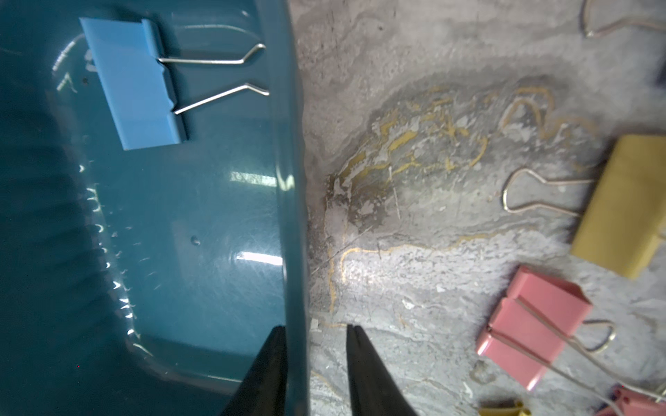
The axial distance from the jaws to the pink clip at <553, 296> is 0.6 inches.
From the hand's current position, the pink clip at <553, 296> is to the right.
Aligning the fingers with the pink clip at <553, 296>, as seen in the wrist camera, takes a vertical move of 0.2 inches up.
